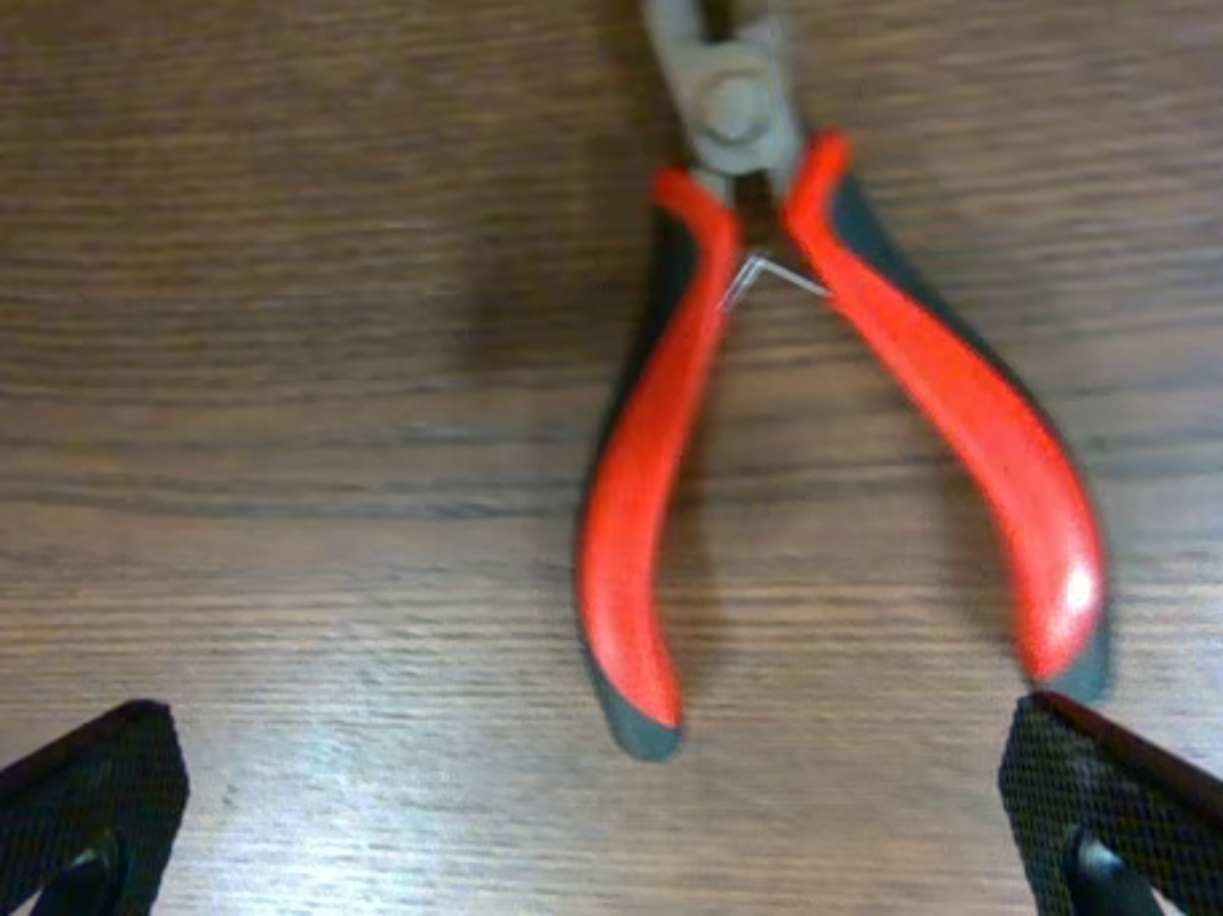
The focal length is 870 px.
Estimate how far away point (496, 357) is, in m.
0.127
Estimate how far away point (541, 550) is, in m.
0.133
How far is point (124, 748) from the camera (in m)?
0.084
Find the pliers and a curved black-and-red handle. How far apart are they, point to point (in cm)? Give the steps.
Pliers: pixel (731, 84), depth ≈ 10.3 cm
Curved black-and-red handle: pixel (665, 378), depth ≈ 11.5 cm
Gap in the image plane ≈ 3.5 cm
Depth gap = 11.5 - 10.3 = 1.2 cm
Distance = sqrt(gap in the image plane^2 + depth gap^2) = sqrt(3.5^2 + 1.2^2) = 3.7 cm
